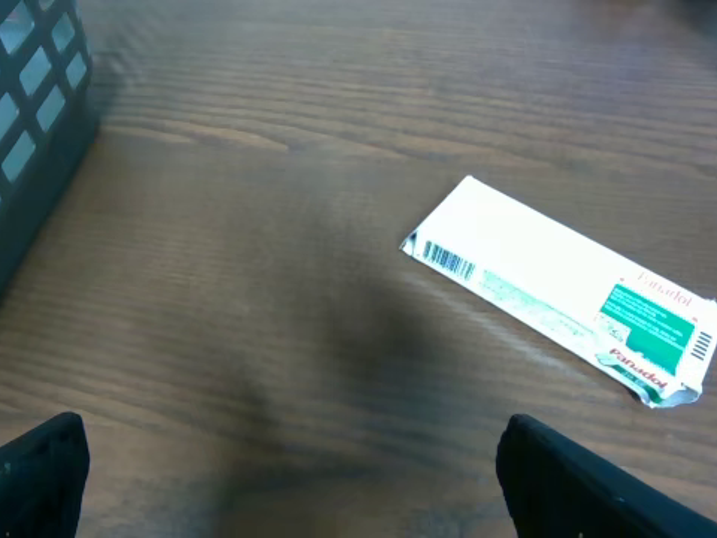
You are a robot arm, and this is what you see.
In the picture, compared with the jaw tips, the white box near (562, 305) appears higher.
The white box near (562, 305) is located 16.6 centimeters from the end effector's fingertips.
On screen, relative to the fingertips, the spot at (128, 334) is higher.
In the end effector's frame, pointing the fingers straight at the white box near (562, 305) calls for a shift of 11.9 centimeters to the right and 3.4 centimeters down.
